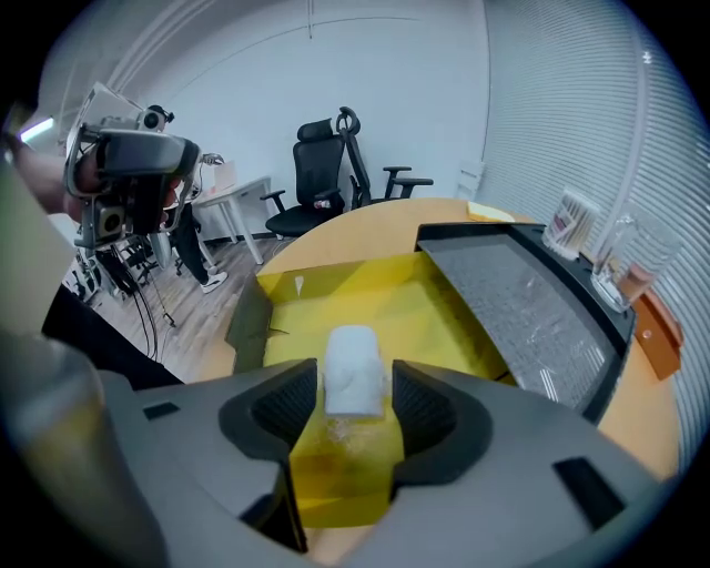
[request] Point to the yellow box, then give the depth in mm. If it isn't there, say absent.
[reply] x=444, y=323, 160 mm
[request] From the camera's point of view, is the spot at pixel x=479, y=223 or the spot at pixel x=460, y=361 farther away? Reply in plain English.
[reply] The farther one is the spot at pixel x=479, y=223.
